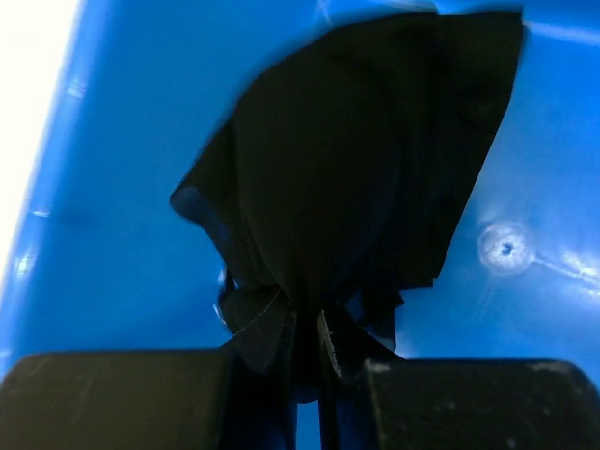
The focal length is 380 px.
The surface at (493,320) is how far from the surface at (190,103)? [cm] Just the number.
19.9
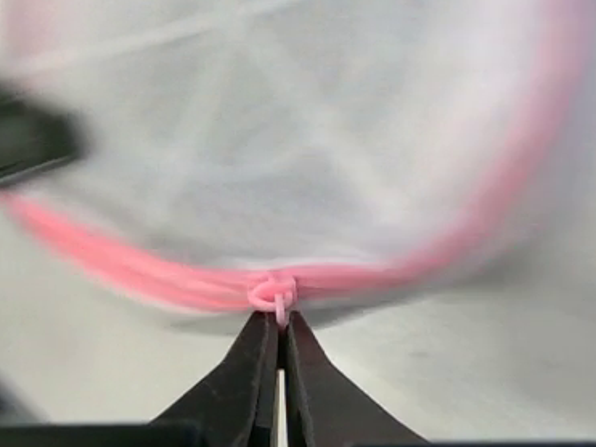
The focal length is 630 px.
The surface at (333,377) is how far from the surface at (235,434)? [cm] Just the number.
2.8
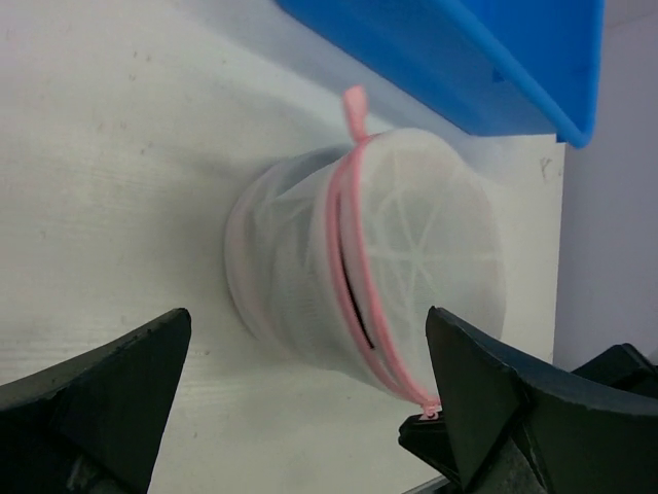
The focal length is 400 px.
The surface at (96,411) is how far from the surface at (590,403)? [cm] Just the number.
9.7
